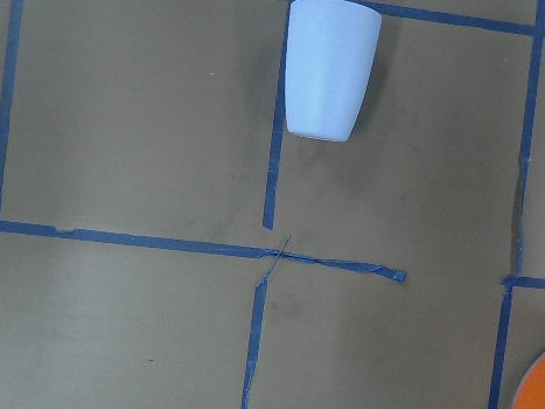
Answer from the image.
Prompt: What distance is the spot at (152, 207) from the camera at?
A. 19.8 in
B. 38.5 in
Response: A. 19.8 in

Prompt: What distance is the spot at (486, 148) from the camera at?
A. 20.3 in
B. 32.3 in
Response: A. 20.3 in

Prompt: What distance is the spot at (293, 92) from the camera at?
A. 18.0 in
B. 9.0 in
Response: A. 18.0 in

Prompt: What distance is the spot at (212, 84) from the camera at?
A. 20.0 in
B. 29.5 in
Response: A. 20.0 in

